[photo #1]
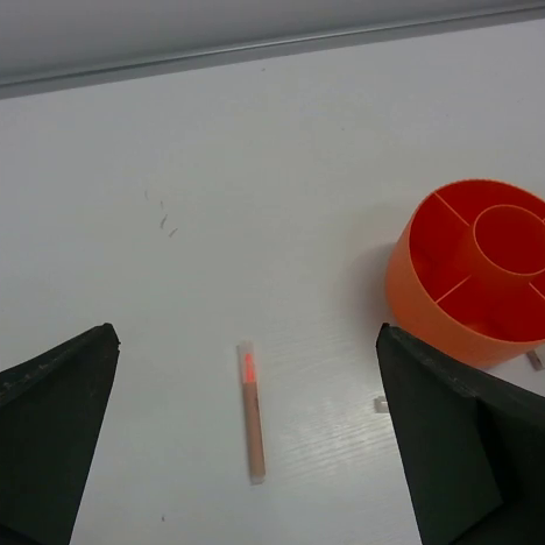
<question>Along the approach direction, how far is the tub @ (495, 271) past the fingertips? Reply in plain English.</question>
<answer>Estimated 13.4 cm.</answer>
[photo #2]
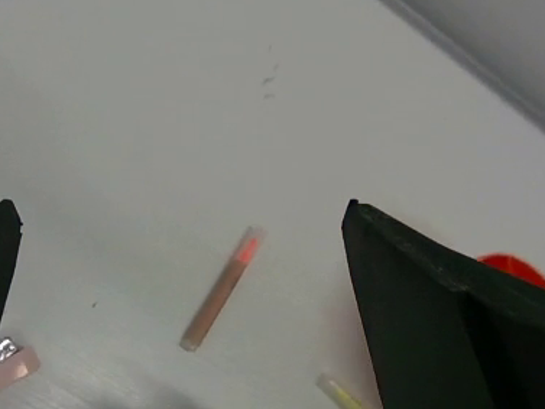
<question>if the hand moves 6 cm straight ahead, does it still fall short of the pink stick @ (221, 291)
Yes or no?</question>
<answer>Yes</answer>
